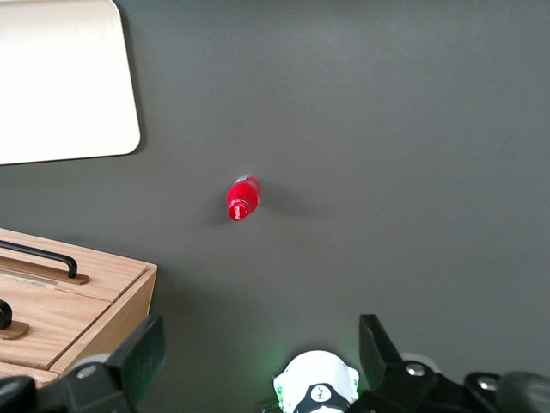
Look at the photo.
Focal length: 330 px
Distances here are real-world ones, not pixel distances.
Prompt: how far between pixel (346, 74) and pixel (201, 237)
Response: 40.5 cm

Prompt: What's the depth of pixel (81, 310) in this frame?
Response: 45.5 cm

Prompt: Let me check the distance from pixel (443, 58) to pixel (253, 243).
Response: 48.9 cm

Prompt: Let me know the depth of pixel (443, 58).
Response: 59.1 cm

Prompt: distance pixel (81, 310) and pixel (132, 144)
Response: 29.4 cm

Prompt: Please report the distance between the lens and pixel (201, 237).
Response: 64.3 cm

